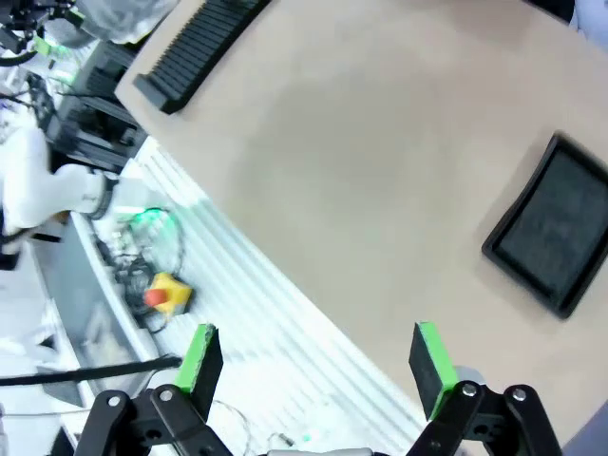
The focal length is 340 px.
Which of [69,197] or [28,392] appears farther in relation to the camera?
[28,392]

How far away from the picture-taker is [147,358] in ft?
2.420

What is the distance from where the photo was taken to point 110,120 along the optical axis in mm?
1889

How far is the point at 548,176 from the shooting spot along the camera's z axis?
0.339 meters

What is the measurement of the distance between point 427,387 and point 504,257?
30.9 centimetres

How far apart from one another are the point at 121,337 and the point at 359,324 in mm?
671

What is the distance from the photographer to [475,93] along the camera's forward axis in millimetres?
401

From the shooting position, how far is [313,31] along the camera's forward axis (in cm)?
52.6

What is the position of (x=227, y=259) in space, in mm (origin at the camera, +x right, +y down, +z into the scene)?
(-168, 53, 729)

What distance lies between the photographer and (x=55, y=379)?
16.52 inches

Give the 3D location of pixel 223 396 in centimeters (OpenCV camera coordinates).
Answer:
(-18.4, 36.5, 70.2)

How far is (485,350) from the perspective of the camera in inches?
14.26

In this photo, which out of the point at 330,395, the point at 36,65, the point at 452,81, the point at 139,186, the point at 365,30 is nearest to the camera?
the point at 452,81

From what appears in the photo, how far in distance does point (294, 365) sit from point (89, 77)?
5.697ft

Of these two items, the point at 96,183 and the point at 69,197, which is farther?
the point at 96,183

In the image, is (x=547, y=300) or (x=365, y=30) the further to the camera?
(x=365, y=30)

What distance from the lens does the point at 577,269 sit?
1.029 feet

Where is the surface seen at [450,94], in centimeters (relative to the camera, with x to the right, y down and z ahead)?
(20.1, -19.4, 41.6)

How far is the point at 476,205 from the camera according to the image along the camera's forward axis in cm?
39.0

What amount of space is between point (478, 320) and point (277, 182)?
1.131 feet

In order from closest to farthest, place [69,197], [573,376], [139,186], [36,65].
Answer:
1. [573,376]
2. [69,197]
3. [139,186]
4. [36,65]

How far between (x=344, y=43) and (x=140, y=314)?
0.790 metres

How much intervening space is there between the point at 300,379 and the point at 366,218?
0.360 metres
